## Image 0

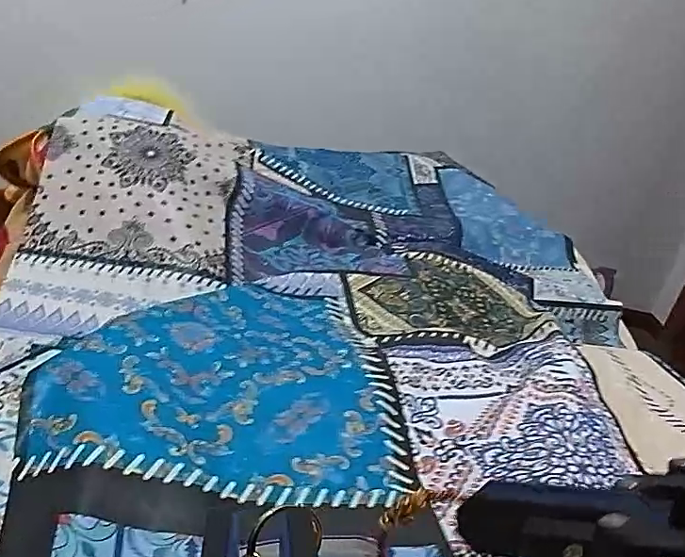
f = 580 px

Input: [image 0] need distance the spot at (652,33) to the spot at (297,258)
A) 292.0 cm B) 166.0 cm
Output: B
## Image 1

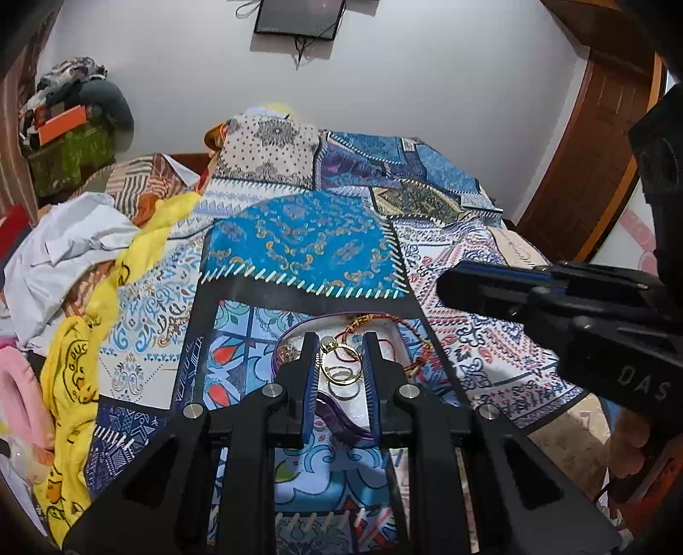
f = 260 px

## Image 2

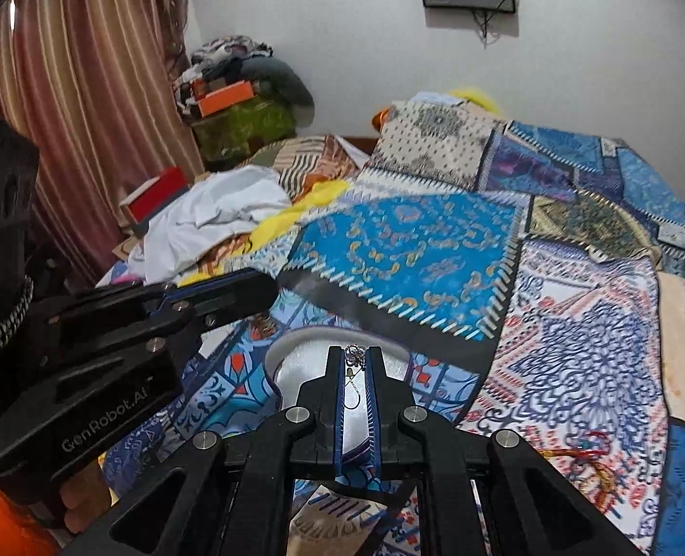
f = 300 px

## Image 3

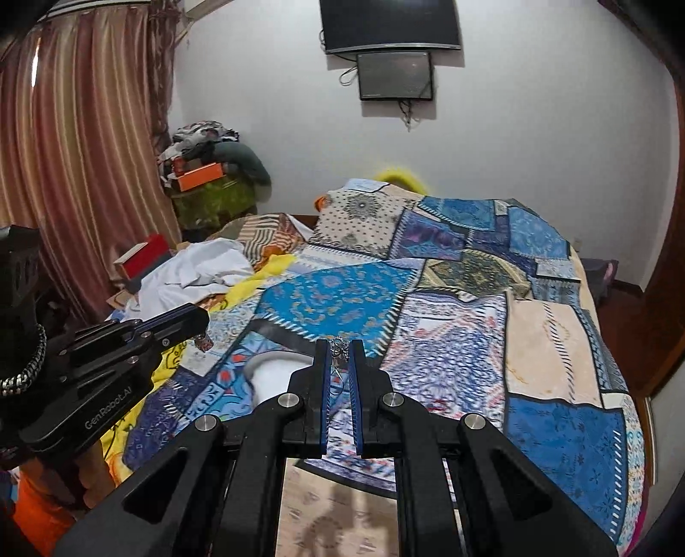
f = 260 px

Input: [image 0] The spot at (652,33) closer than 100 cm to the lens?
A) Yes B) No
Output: B
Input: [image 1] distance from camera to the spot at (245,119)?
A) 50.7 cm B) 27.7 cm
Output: A
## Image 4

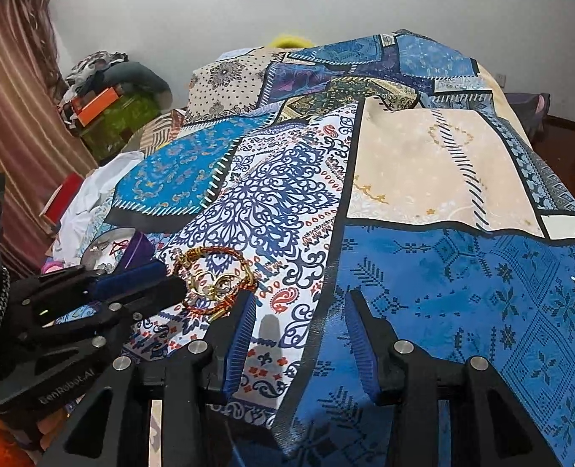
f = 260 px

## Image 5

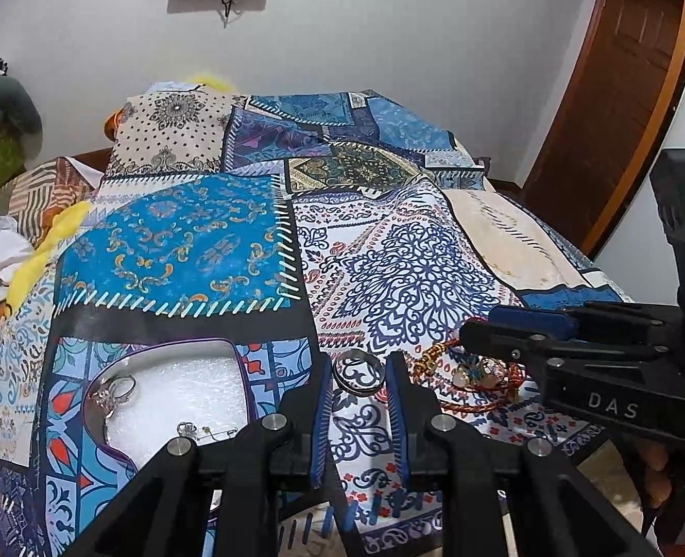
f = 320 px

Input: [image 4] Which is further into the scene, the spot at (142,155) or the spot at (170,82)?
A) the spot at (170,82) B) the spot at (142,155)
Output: A
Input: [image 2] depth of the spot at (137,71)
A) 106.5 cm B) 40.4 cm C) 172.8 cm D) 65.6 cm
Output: A
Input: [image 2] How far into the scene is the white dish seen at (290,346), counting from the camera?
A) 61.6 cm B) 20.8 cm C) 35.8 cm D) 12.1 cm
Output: B
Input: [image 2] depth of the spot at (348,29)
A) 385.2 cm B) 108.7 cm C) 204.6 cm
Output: B
